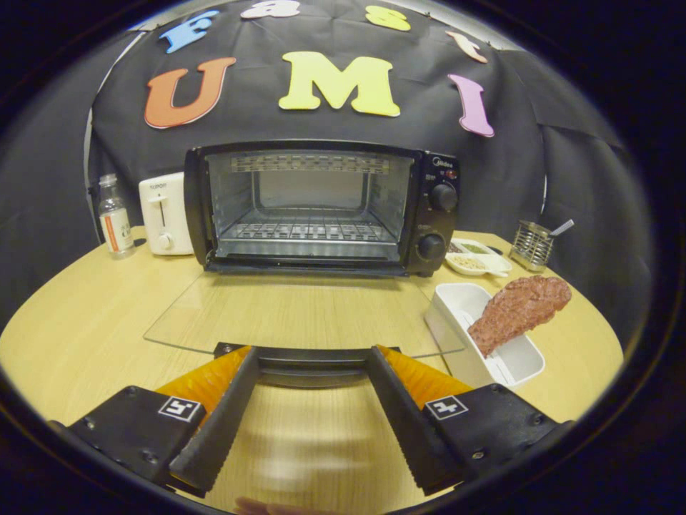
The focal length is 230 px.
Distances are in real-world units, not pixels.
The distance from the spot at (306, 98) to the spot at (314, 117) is 0.08 m.
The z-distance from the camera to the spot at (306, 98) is 0.48 m.
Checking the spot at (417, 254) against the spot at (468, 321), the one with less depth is the spot at (468, 321).
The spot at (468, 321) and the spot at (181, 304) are 0.34 m apart.
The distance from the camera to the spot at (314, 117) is 0.51 m.
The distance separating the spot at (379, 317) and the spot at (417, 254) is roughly 0.11 m.
